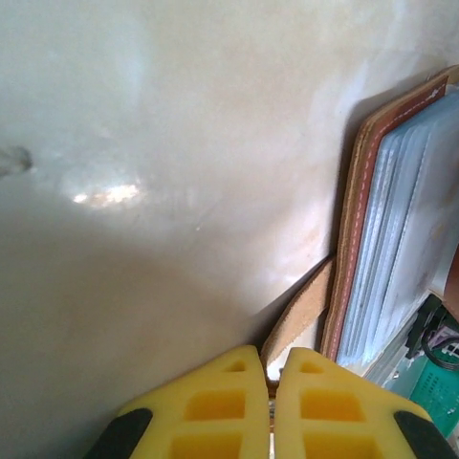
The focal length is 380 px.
- need to line up on the small scuff, how much each way
(Unit: meters)
= 0.026 to the left, 0.062 up
